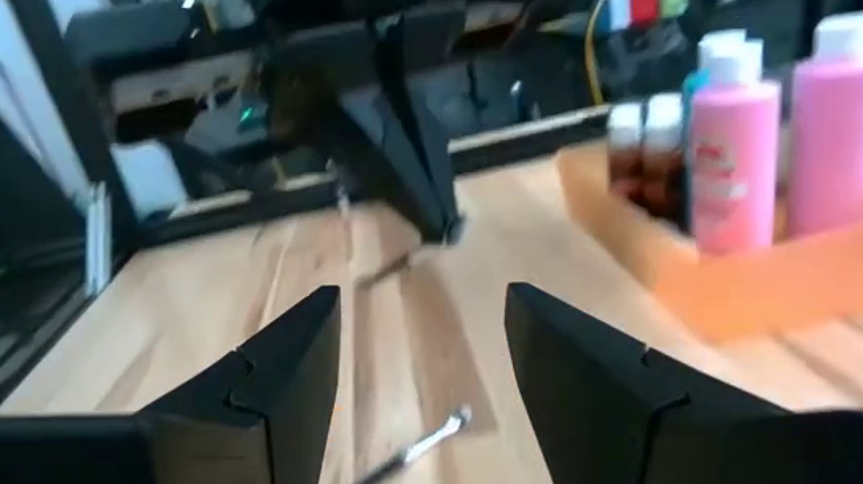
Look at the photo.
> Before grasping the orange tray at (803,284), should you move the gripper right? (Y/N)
Y
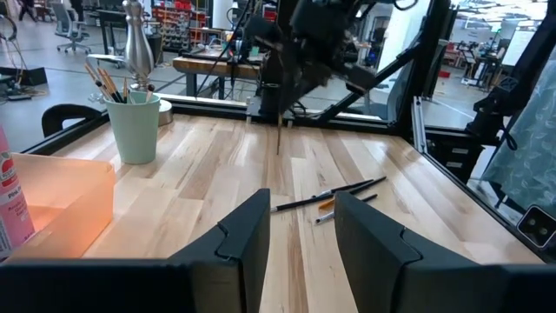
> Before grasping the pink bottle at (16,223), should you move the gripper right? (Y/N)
N
